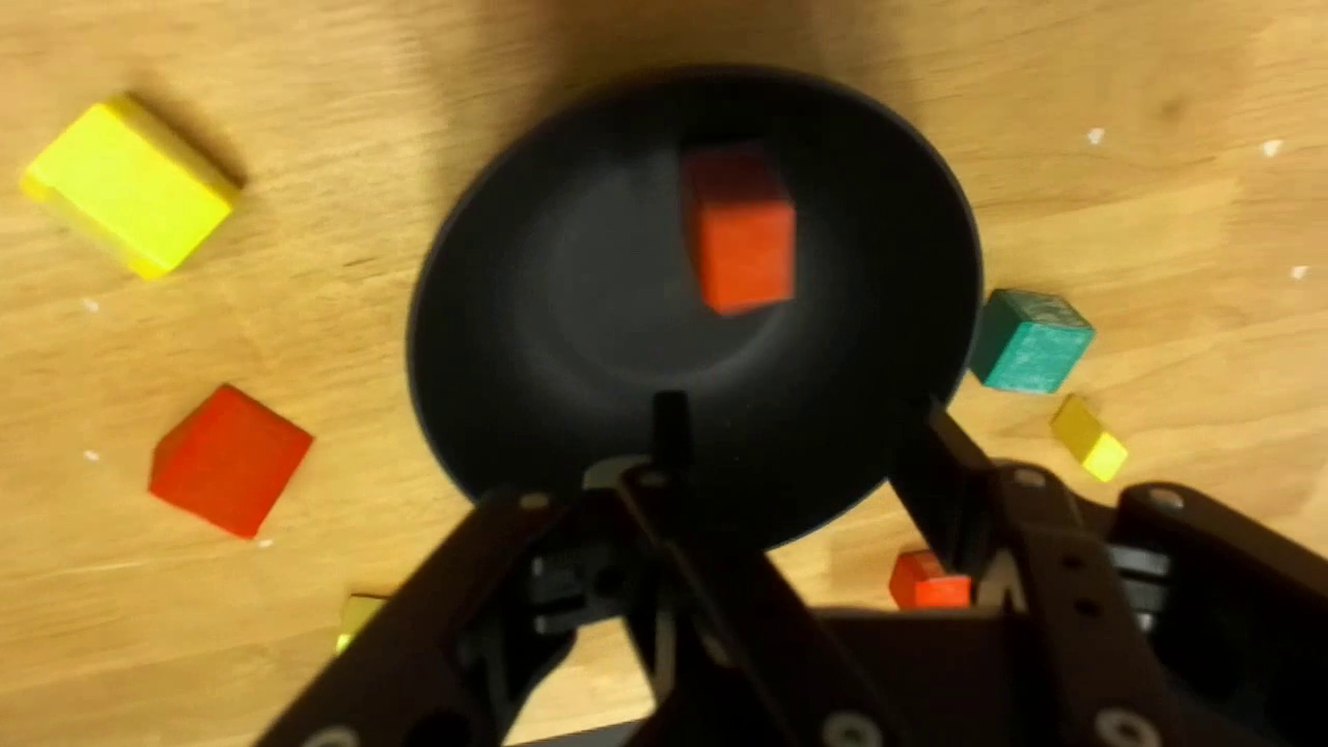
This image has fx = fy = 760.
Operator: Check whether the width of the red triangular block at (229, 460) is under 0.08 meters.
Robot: yes
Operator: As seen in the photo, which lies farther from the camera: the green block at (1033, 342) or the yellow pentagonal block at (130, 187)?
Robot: the green block
